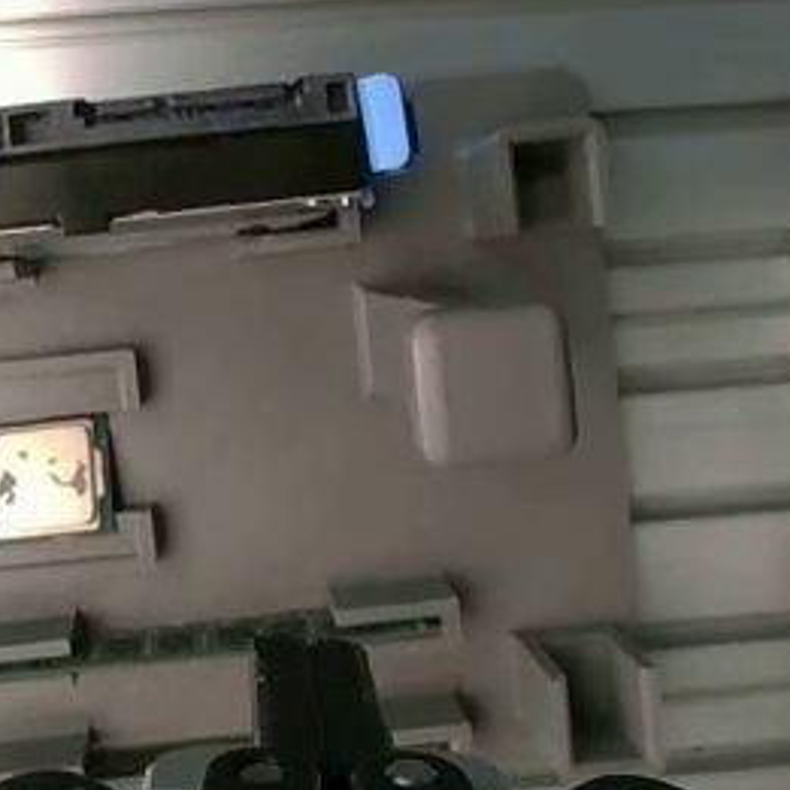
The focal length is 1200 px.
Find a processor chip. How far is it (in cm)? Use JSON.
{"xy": [46, 479], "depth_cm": 35.1}
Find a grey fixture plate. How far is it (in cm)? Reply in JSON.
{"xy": [231, 401], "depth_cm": 36.1}
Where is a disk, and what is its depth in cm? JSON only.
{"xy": [77, 158], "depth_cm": 21.2}
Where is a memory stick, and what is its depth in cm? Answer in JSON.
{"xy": [167, 640], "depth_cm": 34.9}
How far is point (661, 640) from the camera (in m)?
0.370
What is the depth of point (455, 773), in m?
0.112
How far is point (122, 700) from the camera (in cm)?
36.0
